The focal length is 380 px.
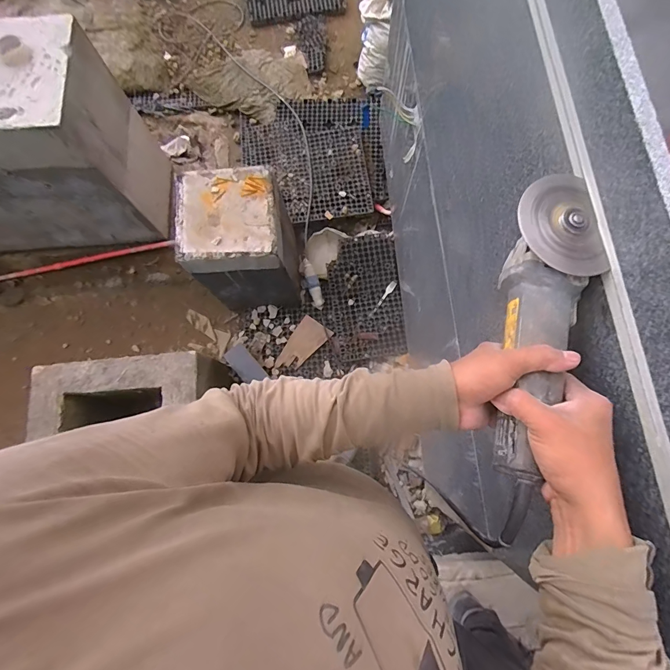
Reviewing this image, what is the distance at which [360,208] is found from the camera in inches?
61.29

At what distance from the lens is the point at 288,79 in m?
1.693

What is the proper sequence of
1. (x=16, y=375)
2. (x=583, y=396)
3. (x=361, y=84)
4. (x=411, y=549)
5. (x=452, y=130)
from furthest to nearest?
(x=361, y=84) > (x=16, y=375) > (x=452, y=130) > (x=411, y=549) > (x=583, y=396)

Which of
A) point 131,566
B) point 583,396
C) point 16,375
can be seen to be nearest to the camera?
point 131,566

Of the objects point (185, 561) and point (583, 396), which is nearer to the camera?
point (185, 561)

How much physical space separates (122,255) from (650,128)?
1.803 metres

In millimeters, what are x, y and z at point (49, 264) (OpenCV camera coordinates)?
(-1227, -308, 1647)

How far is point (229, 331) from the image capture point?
1.602 m

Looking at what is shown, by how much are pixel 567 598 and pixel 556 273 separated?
26.4cm

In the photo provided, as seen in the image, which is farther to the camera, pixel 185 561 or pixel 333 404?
pixel 333 404

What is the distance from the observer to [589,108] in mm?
347

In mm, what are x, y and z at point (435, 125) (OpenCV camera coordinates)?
(224, -468, 823)

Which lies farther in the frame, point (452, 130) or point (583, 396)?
point (452, 130)

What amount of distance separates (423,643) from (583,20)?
1.795 feet

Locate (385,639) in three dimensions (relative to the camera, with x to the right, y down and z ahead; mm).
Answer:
(32, 190, 240)

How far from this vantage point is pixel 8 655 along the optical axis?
0.133 metres

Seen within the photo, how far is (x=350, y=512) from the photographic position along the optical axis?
13.21 inches

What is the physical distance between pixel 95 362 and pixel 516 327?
4.007ft

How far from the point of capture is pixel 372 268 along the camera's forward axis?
1.517 m

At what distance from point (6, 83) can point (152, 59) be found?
94.2 cm

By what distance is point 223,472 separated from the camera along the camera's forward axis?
12.14 inches

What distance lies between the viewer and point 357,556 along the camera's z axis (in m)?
0.274

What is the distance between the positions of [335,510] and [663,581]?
281 millimetres
